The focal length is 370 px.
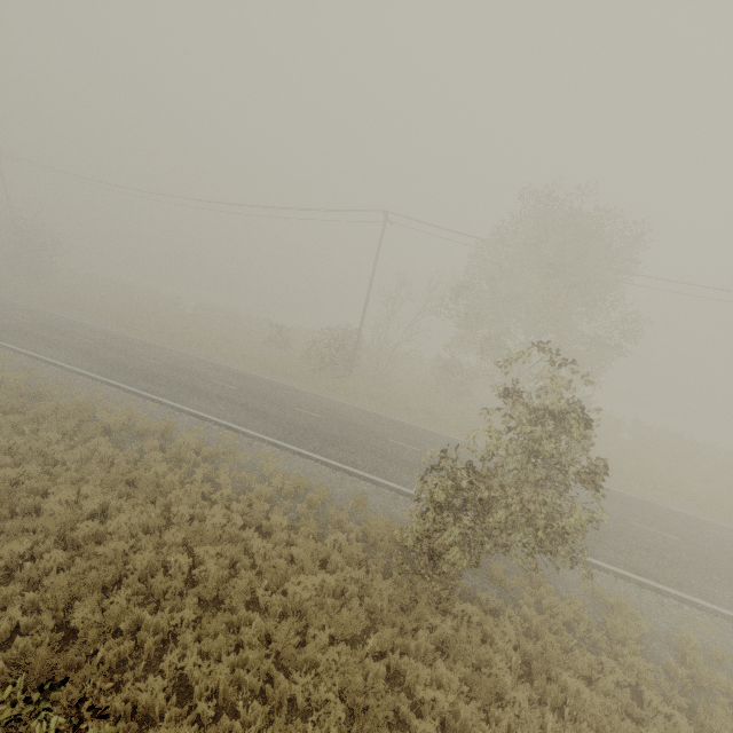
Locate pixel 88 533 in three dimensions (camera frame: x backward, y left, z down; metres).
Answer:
(-8.30, 6.29, 3.78)

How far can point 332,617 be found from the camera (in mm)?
7773

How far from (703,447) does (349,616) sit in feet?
95.3

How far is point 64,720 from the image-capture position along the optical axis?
2254 millimetres

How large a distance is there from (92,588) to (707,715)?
12.2 meters

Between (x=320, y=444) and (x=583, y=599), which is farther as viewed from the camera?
(x=320, y=444)

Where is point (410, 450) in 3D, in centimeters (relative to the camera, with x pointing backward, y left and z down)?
(-1622, -195, 373)

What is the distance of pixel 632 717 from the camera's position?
712cm

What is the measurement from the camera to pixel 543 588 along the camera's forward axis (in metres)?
9.39

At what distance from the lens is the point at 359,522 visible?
10891 millimetres

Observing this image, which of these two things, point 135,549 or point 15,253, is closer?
point 135,549

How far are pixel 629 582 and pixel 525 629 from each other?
4879 millimetres

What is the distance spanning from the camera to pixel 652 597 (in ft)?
34.2

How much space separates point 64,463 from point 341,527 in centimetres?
829

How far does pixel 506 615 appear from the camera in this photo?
8.29 metres

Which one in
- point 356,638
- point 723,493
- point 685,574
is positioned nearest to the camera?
point 356,638

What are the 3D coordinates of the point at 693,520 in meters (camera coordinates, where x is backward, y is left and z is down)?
(-15.66, -13.98, 6.58)

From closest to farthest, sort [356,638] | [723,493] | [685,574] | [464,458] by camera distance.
[356,638], [685,574], [464,458], [723,493]

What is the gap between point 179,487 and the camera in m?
10.9

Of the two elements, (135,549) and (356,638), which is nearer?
(356,638)

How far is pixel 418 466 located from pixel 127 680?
10818 mm
